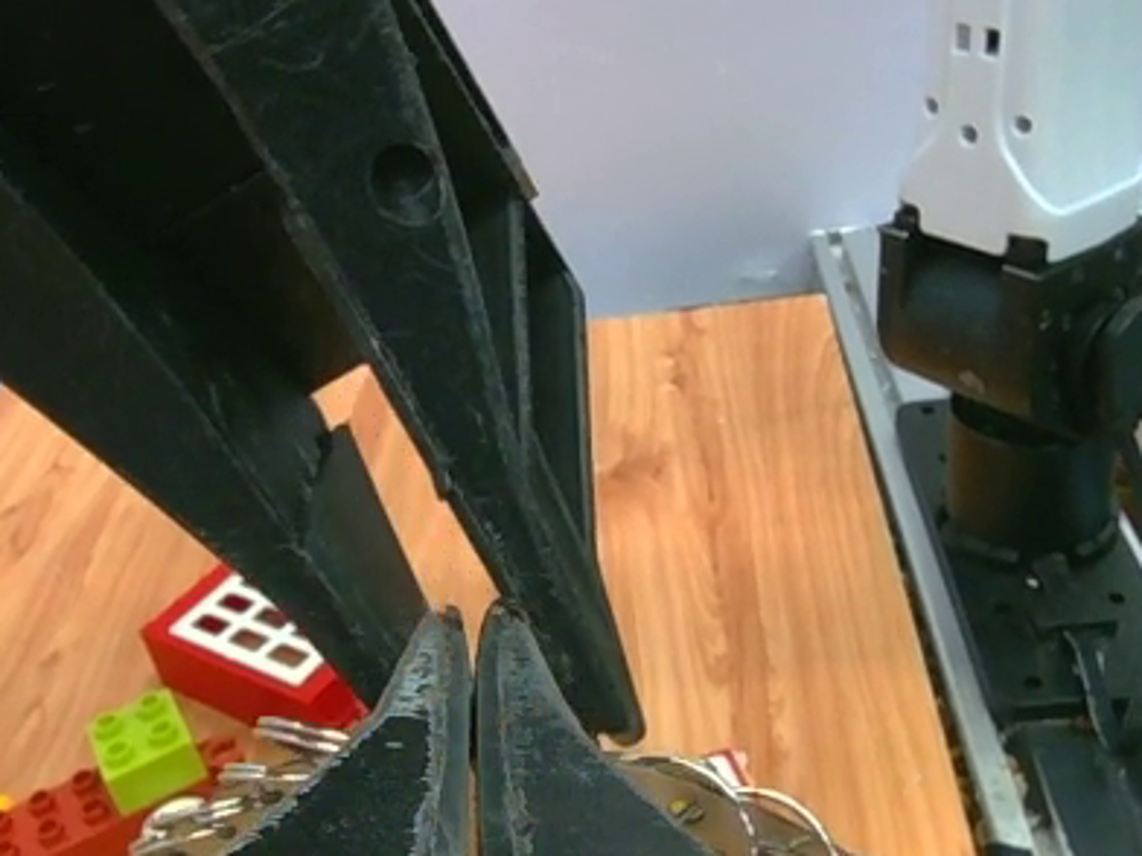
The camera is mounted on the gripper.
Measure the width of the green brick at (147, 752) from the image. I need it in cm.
3.3 cm.
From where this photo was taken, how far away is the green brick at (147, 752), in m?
0.437 m.
